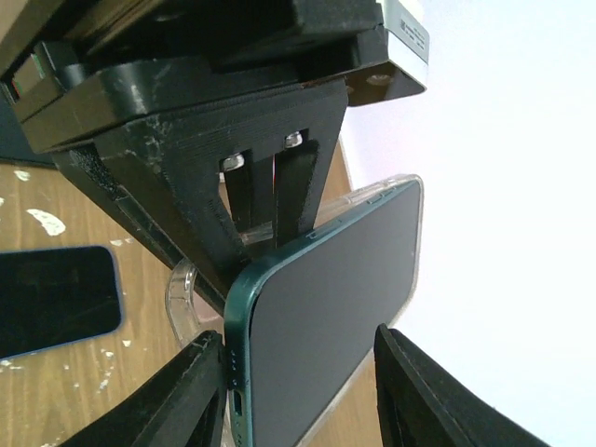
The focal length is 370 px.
<question>Less than 10cm from the camera: is that where point (239,28) is?</question>
<answer>Yes.</answer>
<question>From the camera, how far is point (200,350) in centimetres? No need to be exact. Reply in plain English.</question>
<answer>Point (200,350) lies at roughly 8cm from the camera.</answer>
<question>Compare point (540,152) with point (278,201): which one is closer to the camera? Reply in plain English.</question>
<answer>Comparing how far point (540,152) and point (278,201) are from the camera, the nearer is point (278,201).</answer>
<question>What's the as-the-crow-flies distance from point (425,293) to point (278,201) in centimetres? No need to be exact. Reply in plain English.</question>
<answer>The actual distance between point (425,293) and point (278,201) is close to 49cm.</answer>
<question>What depth does the camera see point (425,293) at in centimetres? No need to be exact. Reply in plain English.</question>
<answer>Point (425,293) is at a depth of 55cm.</answer>
<question>how far away is point (572,258) from the camera in this shot
I need it in centimetres. No need to be exact. Reply in plain English.</question>
<answer>Relative to the camera, point (572,258) sits at a depth of 43cm.</answer>
